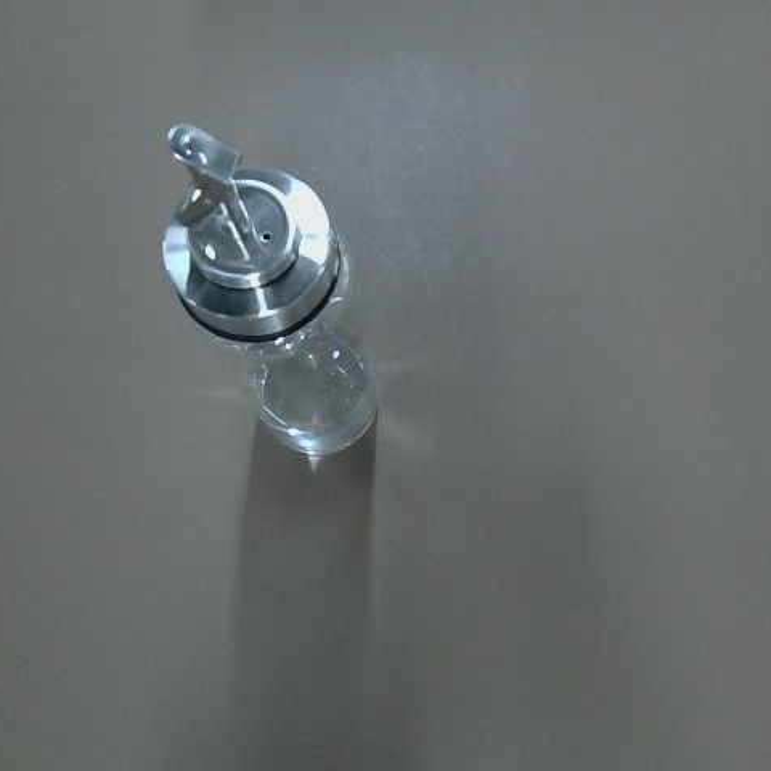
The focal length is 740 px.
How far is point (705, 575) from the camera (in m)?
0.35
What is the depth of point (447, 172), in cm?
41.5
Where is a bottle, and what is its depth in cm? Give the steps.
Location: (252, 249)
Opposite edges: (195, 318), (340, 246)
Apparent size = sqrt((340 - 195)**2 + (318 - 246)**2) = 162 px
True size ~ 5.0 cm
Distance = focal length * true size / apparent size = 740 * 5.0 / 162 = 22.8 cm
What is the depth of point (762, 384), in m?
0.38
